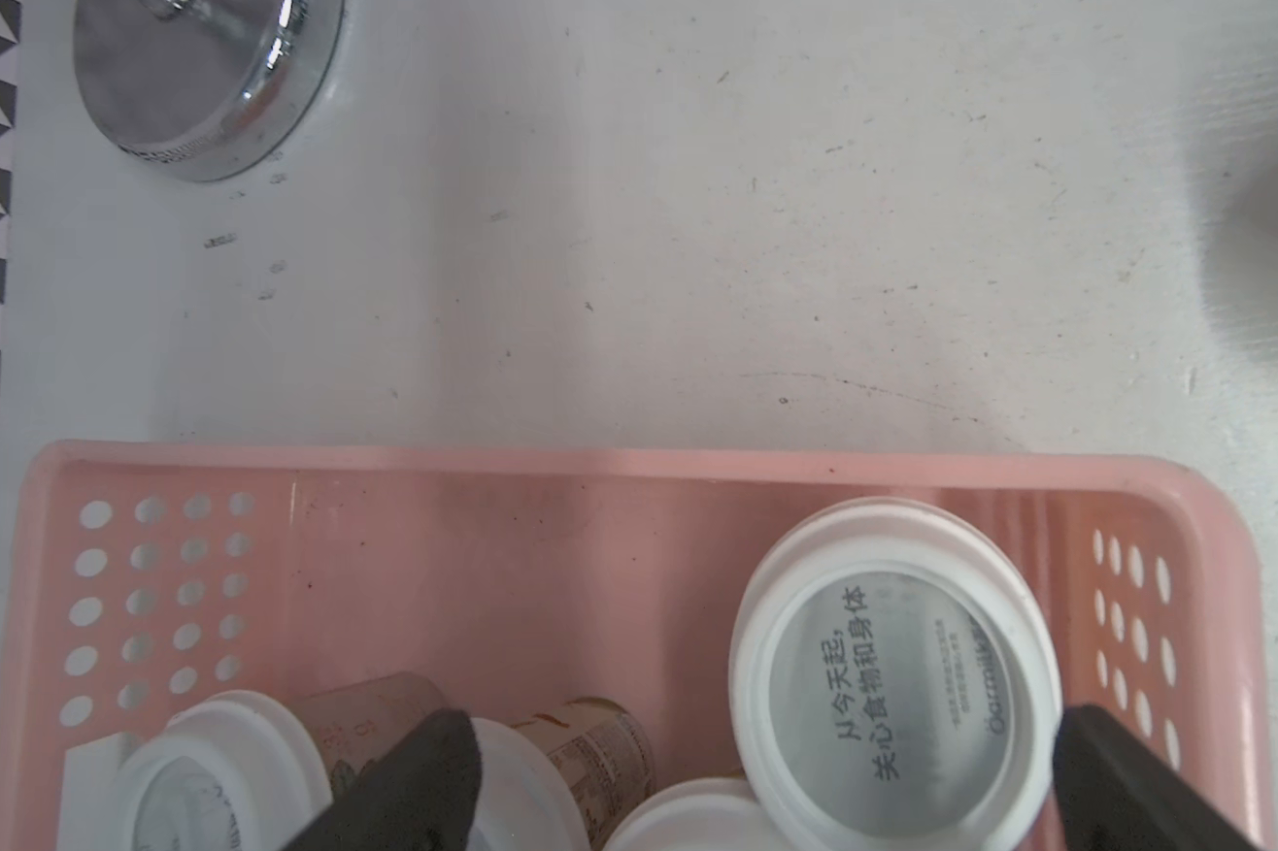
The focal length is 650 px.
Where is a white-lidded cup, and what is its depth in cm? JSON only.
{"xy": [893, 667], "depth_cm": 13.7}
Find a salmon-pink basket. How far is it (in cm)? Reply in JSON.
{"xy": [544, 577], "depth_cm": 24.4}
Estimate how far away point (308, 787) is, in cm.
18.3
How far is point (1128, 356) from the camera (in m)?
0.197
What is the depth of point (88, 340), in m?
0.331
